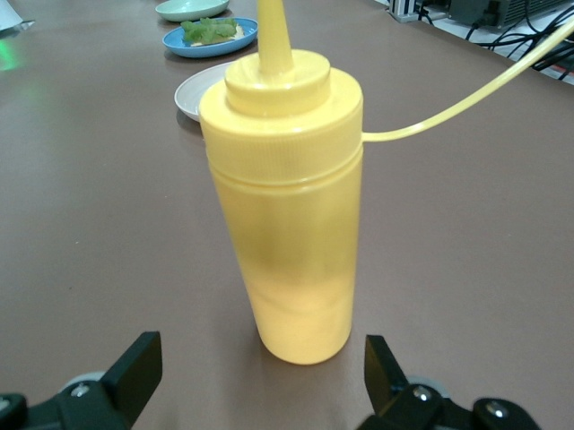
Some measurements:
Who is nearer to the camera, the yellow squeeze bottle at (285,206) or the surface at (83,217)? the yellow squeeze bottle at (285,206)
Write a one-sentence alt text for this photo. A yellow squeeze bottle stands on a grey-brown table between two black gripper fingers, with small dishes behind it.
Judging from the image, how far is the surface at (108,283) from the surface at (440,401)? 26.2 centimetres
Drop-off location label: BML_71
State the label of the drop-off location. BML_71
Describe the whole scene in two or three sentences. A yellow plastic squeeze bottle with a thin strap attached stands upright on a plain grey-brown tabletop, with two black gripper fingers at the bottom of the view. Behind it are a few dishes, including a blue one holding food with a green leaf on top. Black cables and some dark equipment are visible in the upper right corner.
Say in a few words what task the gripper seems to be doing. Reaching for a squeeze bottle
